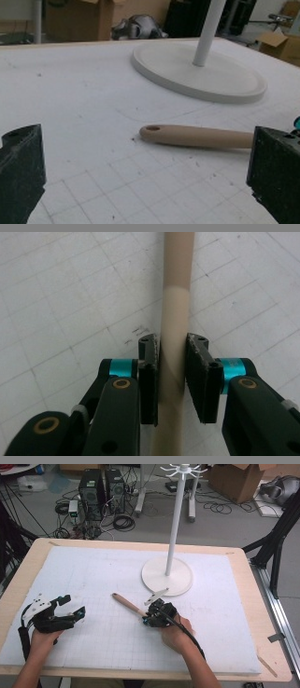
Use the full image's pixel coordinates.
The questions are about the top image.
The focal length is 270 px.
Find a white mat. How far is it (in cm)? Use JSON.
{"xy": [44, 89], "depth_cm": 29.8}
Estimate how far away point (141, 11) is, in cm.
301.1
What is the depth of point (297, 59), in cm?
260.4
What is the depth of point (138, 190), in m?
0.194
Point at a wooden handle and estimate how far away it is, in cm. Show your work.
Location: (195, 136)
Edges: (194, 146), (196, 126)
Span in pixels = √((196 - 194)² + (146 - 126)²) = 20 px
Actual span ≈ 1.8 cm
Depth = focal length × actual span / span in pixels = 270 × 1.8 / 20 = 24.3 cm
